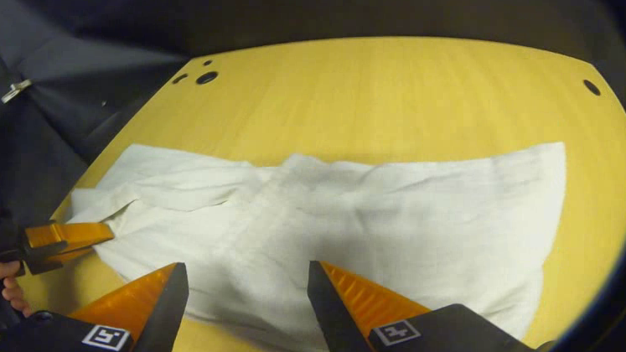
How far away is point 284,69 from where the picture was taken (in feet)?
1.625

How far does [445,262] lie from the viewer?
0.202 meters

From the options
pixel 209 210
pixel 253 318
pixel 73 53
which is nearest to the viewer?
pixel 253 318

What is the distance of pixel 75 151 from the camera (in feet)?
2.056

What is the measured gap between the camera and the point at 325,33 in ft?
1.659

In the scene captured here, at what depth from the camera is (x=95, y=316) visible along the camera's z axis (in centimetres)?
6.7

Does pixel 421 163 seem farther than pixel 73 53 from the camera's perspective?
No

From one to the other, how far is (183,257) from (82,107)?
732 mm

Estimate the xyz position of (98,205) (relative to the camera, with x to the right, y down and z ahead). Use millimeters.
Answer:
(-304, 58, 298)

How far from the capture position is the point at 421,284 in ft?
0.639

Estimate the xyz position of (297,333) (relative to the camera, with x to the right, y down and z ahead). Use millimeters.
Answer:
(-2, 143, 182)

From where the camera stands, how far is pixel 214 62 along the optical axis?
1.932 ft

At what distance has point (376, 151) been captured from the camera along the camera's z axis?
1.069ft

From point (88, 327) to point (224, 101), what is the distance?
0.478 metres

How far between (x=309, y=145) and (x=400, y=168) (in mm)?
129

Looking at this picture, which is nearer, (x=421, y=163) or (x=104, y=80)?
(x=421, y=163)

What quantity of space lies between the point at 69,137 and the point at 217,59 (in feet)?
1.872

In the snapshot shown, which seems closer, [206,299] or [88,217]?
[206,299]

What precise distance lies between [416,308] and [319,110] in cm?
34.8

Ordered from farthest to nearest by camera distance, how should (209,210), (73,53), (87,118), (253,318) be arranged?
(87,118)
(73,53)
(209,210)
(253,318)

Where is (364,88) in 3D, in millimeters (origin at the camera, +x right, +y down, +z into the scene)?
(90, -156, 415)

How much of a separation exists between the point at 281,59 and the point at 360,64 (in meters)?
0.173

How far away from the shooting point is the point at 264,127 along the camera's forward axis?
15.56 inches
